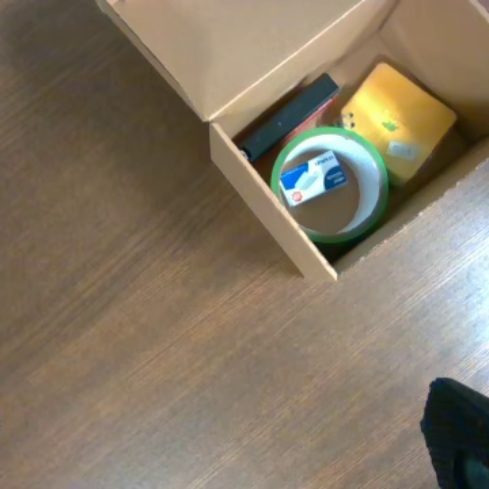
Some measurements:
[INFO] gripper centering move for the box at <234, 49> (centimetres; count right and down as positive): 1.2, -6.0
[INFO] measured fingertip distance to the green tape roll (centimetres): 29.7
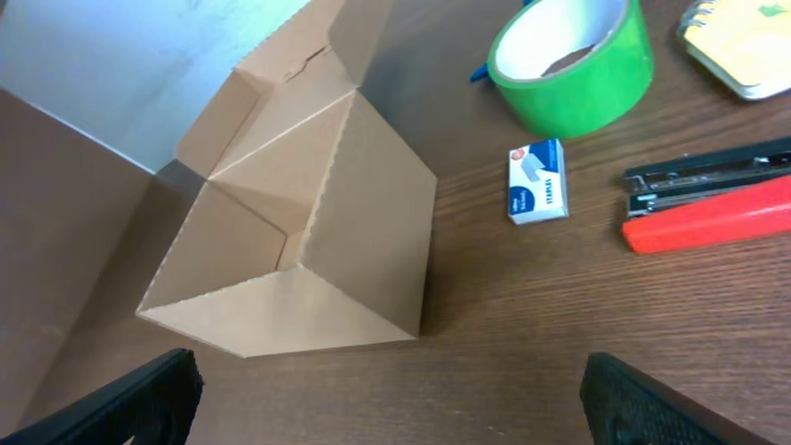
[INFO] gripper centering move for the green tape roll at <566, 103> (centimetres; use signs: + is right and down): 10.3, -3.6
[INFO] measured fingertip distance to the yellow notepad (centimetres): 25.2
